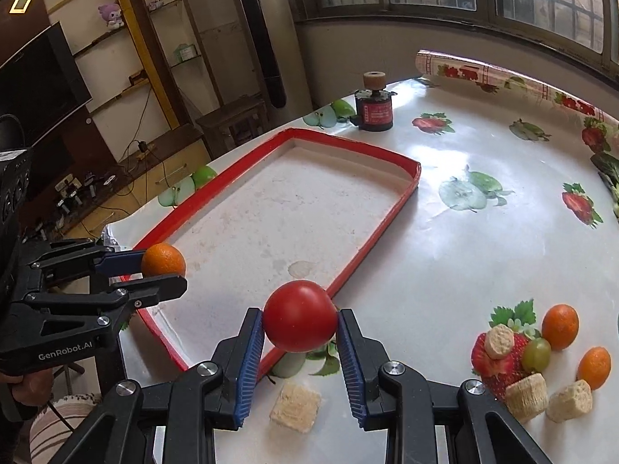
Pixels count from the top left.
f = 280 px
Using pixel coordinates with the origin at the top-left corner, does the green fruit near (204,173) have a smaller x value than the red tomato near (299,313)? Yes.
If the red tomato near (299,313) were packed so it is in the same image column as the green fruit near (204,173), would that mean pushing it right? No.
